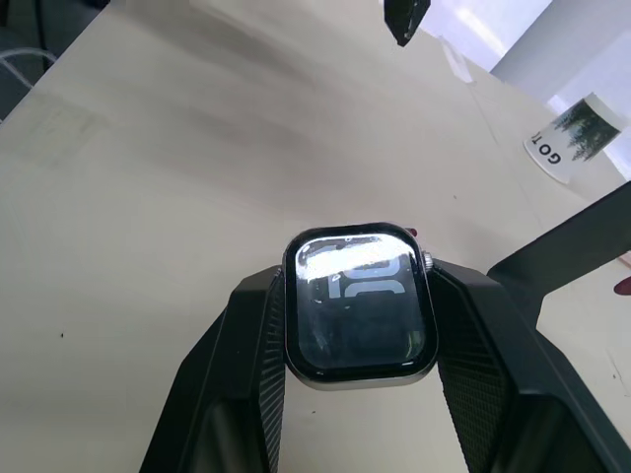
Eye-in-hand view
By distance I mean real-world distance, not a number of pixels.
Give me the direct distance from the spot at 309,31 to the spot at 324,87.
roughly 9.3 cm
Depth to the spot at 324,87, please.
roughly 31.1 cm
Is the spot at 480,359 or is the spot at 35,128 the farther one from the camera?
the spot at 35,128
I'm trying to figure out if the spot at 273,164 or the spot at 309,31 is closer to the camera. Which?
the spot at 273,164
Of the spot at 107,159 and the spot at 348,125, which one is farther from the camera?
the spot at 348,125
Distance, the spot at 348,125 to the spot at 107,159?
roughly 17.8 cm
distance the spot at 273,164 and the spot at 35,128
roughly 11.1 cm
